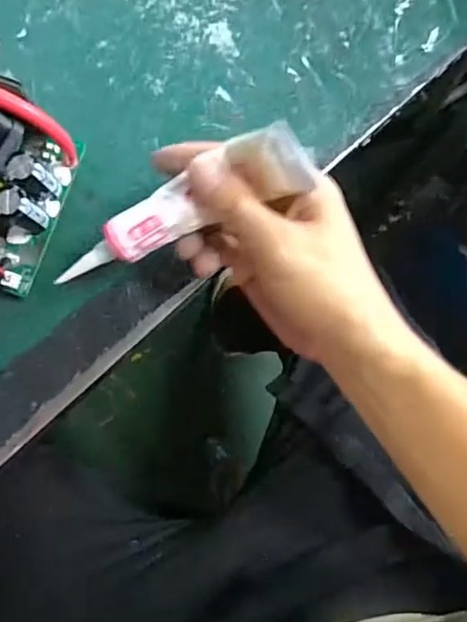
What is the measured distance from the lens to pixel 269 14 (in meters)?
0.32

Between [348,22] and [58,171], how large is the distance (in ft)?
0.65

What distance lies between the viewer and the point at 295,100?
1.045 feet

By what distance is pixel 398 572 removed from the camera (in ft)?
1.36

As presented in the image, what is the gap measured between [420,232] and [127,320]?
3.337 feet

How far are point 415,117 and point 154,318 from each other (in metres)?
1.03

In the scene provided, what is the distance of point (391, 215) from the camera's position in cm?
122.7

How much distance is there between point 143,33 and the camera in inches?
12.63

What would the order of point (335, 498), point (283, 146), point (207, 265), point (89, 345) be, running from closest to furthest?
point (283, 146) → point (207, 265) → point (89, 345) → point (335, 498)

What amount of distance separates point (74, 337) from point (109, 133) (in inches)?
4.83

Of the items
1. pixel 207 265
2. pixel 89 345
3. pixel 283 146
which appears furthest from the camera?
pixel 89 345

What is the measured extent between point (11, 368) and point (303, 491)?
0.29m

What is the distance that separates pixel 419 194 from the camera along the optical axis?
46.19 inches

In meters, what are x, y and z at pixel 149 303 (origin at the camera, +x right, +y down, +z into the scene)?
(-0.050, -0.005, 0.314)

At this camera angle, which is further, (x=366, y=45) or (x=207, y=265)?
(x=366, y=45)

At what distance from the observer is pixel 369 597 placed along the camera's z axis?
1.377 ft

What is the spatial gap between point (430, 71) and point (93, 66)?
0.21 m

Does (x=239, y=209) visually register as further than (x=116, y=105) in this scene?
No

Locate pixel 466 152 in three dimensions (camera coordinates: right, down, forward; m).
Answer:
(0.474, -0.323, 1.075)

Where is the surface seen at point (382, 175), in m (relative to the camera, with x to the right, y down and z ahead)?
(0.344, -0.314, 1.218)

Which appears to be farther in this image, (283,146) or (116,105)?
(116,105)

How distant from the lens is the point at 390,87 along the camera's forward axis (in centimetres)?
32.2

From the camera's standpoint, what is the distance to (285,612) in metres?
0.45
